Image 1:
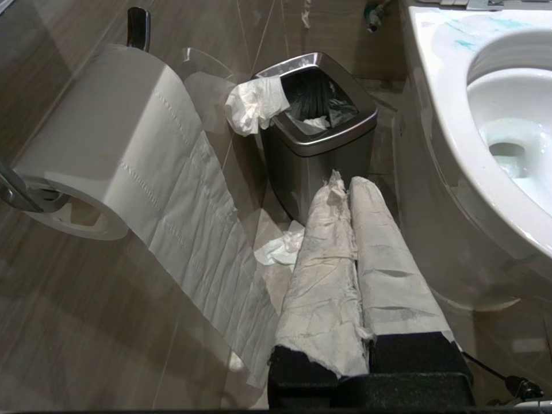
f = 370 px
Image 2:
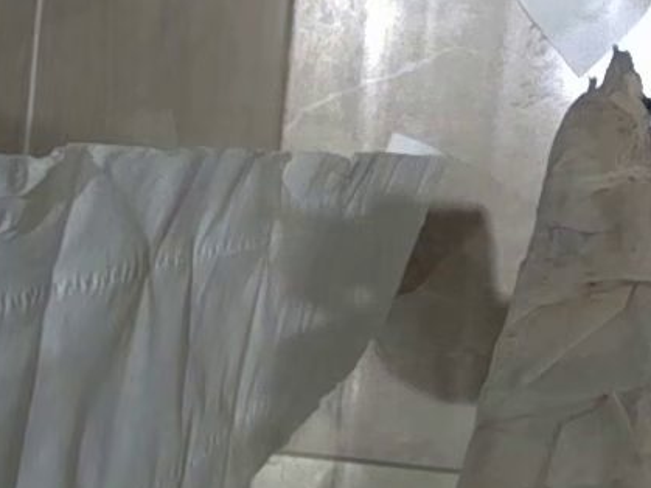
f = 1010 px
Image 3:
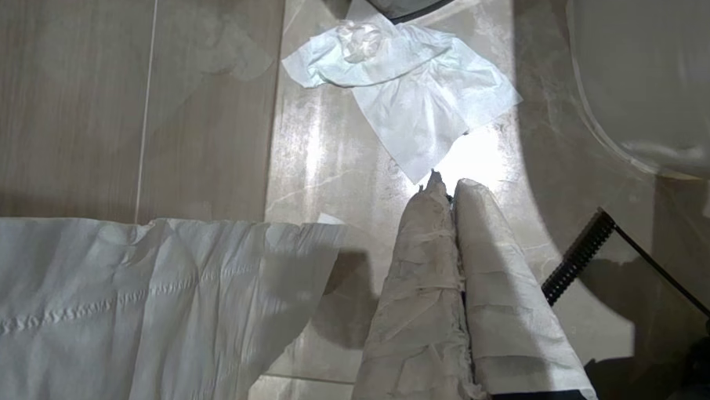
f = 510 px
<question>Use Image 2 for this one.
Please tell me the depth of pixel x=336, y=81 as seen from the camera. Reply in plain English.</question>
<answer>From the look of it, pixel x=336, y=81 is 63.5 centimeters from the camera.</answer>
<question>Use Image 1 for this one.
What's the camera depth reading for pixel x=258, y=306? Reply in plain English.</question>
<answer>From where the picture was taken, pixel x=258, y=306 is about 51.1 centimeters away.</answer>
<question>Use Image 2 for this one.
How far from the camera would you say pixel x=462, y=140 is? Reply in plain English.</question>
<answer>The z-distance from the camera to pixel x=462, y=140 is 62.1 centimeters.</answer>
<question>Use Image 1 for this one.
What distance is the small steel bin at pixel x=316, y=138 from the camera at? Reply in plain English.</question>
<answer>Measured from the camera, the small steel bin at pixel x=316, y=138 is 63.7 centimeters away.</answer>
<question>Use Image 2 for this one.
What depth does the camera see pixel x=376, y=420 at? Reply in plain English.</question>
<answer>Pixel x=376, y=420 lies at roughly 64.4 centimeters from the camera.</answer>
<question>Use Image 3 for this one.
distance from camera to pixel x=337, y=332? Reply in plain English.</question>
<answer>Measured from the camera, pixel x=337, y=332 is 62.2 centimeters away.</answer>
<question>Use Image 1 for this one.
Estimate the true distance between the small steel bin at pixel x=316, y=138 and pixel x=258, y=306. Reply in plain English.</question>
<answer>The segment joining the small steel bin at pixel x=316, y=138 and pixel x=258, y=306 has a length of 29.7 centimeters.</answer>
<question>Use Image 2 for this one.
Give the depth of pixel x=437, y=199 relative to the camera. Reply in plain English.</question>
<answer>The distance between the lens and pixel x=437, y=199 is 62.8 centimeters.</answer>
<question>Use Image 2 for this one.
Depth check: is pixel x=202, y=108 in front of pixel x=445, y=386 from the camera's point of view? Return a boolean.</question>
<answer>true</answer>
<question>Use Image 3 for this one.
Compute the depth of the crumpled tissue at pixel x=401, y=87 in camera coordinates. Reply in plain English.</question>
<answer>The camera is separated from the crumpled tissue at pixel x=401, y=87 by 61.6 centimeters.</answer>
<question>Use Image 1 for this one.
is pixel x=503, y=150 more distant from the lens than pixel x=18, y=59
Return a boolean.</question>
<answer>true</answer>
